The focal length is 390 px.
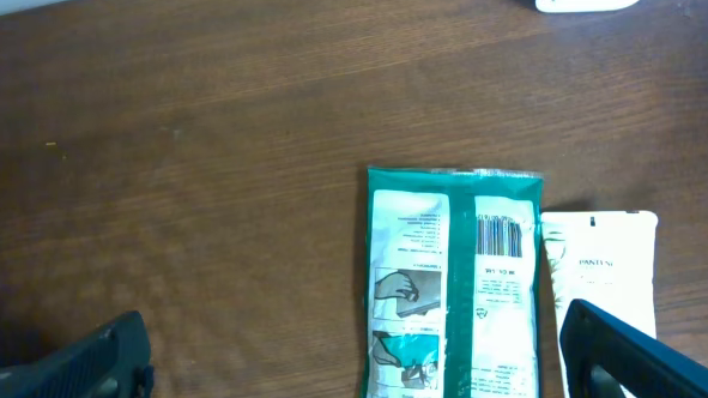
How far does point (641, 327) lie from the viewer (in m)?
0.279

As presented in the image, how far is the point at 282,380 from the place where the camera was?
314mm

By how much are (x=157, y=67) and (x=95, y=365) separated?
36.8 cm

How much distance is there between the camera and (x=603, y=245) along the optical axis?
289 mm

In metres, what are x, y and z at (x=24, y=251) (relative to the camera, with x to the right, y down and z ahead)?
(-0.303, 0.048, 0.348)

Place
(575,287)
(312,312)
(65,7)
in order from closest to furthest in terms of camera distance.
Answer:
(575,287)
(312,312)
(65,7)

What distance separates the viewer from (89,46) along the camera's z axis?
0.383 m

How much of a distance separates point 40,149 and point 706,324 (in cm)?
59.3

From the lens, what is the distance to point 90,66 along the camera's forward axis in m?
0.378

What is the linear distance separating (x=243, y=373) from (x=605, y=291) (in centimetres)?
28.3

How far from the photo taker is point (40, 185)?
0.359 m

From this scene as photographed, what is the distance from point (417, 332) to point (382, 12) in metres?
0.288

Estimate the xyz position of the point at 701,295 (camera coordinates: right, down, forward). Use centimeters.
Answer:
(26.8, 7.4, 30.4)

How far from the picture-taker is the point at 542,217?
314mm

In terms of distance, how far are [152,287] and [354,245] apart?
0.589 feet

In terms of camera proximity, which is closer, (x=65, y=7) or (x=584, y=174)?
(x=584, y=174)

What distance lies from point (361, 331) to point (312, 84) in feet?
0.729

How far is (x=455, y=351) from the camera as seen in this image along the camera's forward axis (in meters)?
0.295

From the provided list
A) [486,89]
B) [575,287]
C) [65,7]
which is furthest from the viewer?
[65,7]

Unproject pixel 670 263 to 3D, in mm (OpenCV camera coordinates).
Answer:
(250, 51, 310)

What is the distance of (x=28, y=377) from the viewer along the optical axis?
0.204 ft

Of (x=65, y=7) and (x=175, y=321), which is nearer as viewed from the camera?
(x=175, y=321)

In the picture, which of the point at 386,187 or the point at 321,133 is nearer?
the point at 386,187
